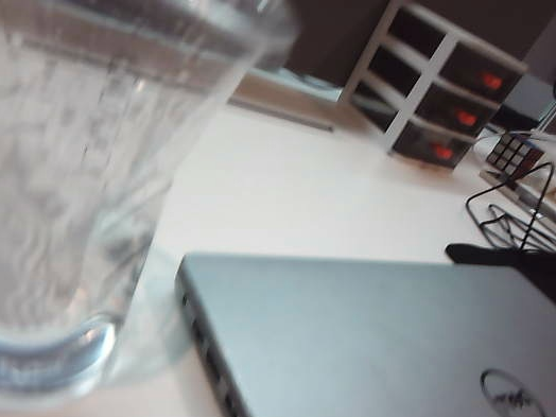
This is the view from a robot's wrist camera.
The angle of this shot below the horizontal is 25 degrees.
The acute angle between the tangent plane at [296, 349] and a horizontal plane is 0 degrees.
